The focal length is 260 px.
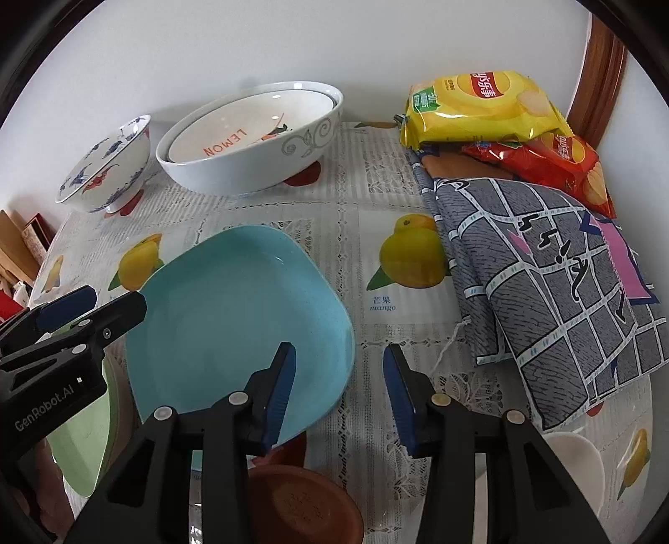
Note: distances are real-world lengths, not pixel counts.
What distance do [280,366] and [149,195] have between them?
1.031 ft

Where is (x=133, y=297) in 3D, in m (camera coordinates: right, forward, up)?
(-0.115, 0.110, -0.007)

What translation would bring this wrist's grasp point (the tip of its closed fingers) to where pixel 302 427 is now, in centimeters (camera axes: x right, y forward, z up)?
(-1.9, -2.1, -3.1)

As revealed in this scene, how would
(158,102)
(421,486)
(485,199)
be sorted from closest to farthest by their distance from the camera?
(421,486)
(485,199)
(158,102)

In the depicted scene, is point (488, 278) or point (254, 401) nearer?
point (254, 401)

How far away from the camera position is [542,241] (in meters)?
0.15

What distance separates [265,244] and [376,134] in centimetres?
22.0

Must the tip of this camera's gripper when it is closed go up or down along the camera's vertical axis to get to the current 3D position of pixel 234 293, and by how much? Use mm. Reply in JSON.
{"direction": "up", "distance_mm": 31}

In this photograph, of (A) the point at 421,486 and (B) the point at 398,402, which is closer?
(B) the point at 398,402

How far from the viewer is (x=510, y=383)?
134 millimetres

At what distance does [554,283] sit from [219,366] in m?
0.24

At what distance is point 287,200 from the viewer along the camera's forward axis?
219 mm

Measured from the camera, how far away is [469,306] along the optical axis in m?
0.14

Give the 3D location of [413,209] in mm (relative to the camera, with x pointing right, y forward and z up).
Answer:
(63, 209, 65)

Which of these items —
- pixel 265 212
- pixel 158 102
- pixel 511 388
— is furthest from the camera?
pixel 158 102

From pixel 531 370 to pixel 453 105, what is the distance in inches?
9.49

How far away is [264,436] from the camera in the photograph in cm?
6.4

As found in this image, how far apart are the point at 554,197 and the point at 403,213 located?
0.468 ft

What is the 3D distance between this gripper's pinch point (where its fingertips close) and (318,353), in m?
0.02

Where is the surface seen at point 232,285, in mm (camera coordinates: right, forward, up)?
(-75, 170, 0)

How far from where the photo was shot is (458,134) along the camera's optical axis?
20.6cm

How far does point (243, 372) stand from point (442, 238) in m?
0.17

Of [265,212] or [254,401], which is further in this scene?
[265,212]

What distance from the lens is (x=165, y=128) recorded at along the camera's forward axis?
28.4 cm

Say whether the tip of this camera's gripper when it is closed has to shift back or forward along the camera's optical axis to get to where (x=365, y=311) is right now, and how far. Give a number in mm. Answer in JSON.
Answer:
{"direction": "forward", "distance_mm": 38}

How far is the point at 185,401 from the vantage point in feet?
0.43

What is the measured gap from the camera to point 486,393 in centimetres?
13.3
